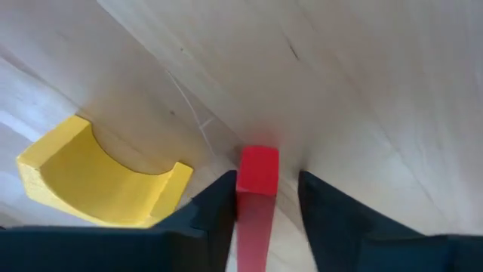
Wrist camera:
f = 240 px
To aim at the red block at pixel (257, 180), where should the TCP go, across and up or down? Reply in plain English.
To point right at the red block at pixel (257, 180), I need to shift 0.2 in left and 0.4 in up.
Is the yellow block at pixel (78, 181) inside 2 in of the manipulator's finger tips? Answer yes or no.
No
